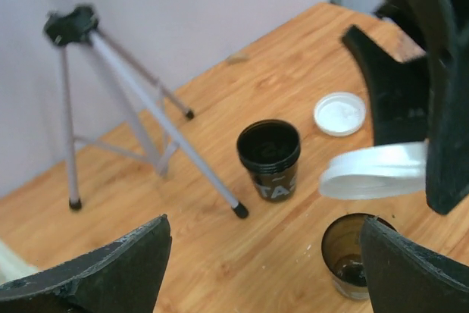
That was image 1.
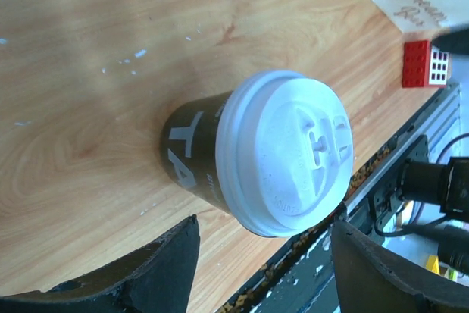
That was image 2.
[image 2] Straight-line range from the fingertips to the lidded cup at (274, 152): 34 millimetres.
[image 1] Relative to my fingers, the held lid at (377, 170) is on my right.
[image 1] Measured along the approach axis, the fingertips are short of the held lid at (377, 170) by 39 millimetres.
